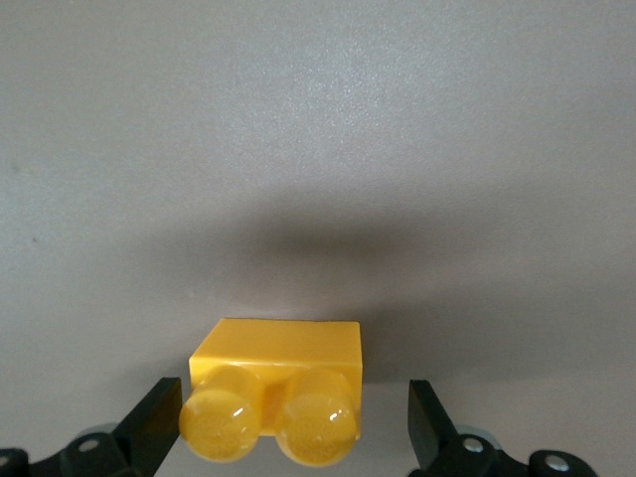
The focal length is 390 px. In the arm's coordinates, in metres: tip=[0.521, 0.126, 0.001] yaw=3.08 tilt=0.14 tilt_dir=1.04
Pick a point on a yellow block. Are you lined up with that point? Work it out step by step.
Yellow block: pixel (281, 378)
Spot straight below the gripper: (299, 375)
Offset right in the picture ≈ -0.001 m
Offset up in the picture ≈ 0.022 m
Picture right, in the arm's axes = (cos(yaw), sin(yaw)) = (cos(3.08), sin(3.08)) = (-0.998, 0.062)
Picture up, in the arm's axes = (-sin(yaw), cos(yaw)) = (-0.062, -0.998)
Move = offset right × picture right + offset up × picture up = -0.001 × (-0.998, 0.062) + 0.022 × (-0.062, -0.998) = (0.000, -0.022) m
Target = tip + move = (0.521, 0.126) + (0.000, -0.022) = (0.521, 0.104) m
Distance to move = √(0.000² + (-0.022)²) = 0.022 m
Lined up (within 0.02 m)? 0.022 ≥ 0.02, so no
